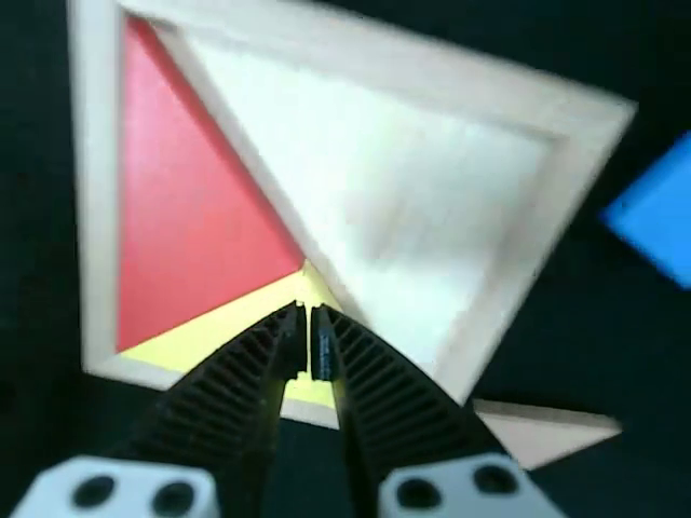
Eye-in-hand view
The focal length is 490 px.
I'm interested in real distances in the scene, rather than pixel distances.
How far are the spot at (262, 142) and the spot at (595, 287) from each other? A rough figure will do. 4 inches
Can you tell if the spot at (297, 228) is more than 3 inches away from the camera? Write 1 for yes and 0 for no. 1
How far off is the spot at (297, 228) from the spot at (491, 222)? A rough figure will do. 2 inches
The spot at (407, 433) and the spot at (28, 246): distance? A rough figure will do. 5 inches
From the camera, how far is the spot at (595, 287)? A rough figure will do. 6 inches
